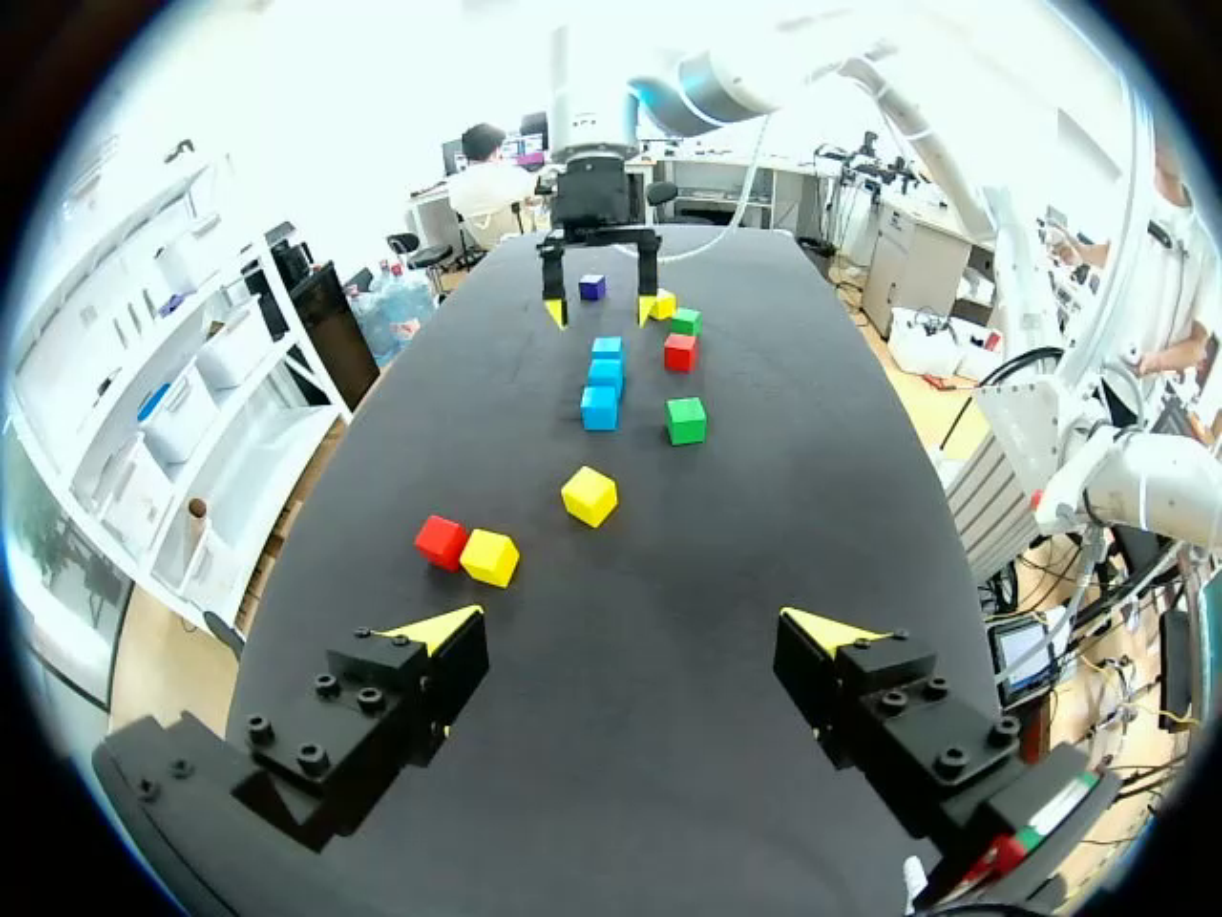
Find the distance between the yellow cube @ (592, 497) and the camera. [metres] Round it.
Roughly 0.30 metres
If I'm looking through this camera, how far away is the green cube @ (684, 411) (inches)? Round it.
Roughly 14 inches
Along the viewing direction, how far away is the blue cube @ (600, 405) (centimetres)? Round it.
Roughly 37 centimetres
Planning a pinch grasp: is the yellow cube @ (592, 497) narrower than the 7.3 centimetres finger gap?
Yes
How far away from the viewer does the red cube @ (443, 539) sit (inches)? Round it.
Roughly 11 inches
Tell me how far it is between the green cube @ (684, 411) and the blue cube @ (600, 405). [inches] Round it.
Roughly 3 inches
